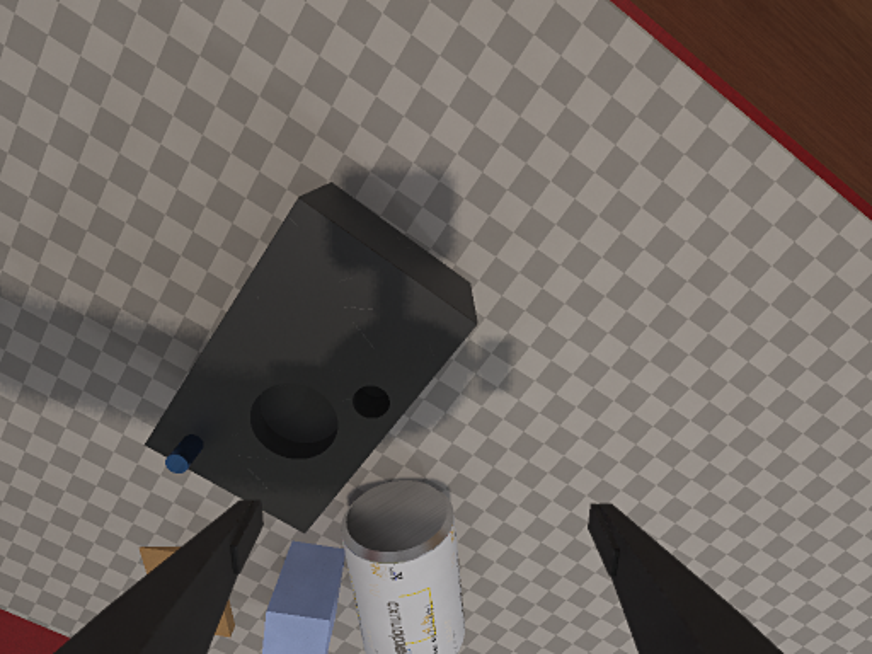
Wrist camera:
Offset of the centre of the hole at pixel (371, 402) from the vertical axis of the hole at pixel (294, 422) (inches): 1.7
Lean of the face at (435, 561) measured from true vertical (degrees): 48
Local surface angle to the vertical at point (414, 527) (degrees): 0
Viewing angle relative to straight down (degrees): 21
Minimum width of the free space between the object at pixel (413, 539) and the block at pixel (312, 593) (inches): 0.5
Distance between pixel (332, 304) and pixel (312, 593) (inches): 8.8
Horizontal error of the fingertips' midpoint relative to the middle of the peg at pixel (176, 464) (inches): 5.7
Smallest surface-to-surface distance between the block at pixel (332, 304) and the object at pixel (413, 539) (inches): 1.0
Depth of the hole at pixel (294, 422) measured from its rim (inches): 0.6
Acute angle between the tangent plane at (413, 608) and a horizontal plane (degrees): 12
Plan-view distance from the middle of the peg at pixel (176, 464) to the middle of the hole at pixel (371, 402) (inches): 3.9
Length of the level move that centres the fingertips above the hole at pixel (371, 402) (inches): 2.1
